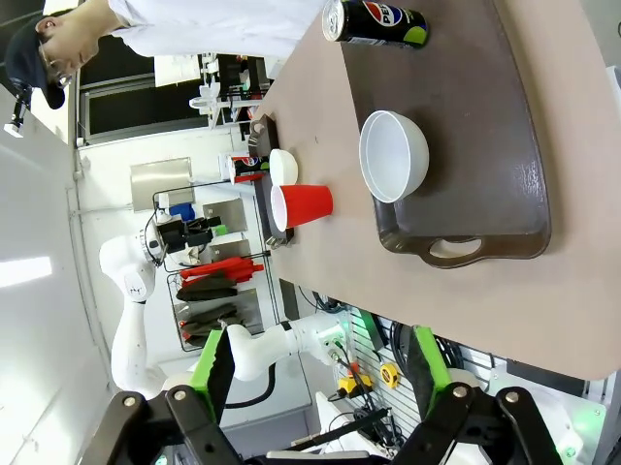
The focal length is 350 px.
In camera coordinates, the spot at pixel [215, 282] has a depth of 4.56 meters.
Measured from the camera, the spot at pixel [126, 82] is 4.05 meters away.
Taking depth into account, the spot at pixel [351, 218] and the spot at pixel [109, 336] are 4.66 meters apart.
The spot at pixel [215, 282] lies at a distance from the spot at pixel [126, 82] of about 3.07 meters.
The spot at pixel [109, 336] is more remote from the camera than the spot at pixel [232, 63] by 1.15 meters.
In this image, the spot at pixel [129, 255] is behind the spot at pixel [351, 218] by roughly 0.14 meters.
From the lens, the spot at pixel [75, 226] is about 3.76 meters away.
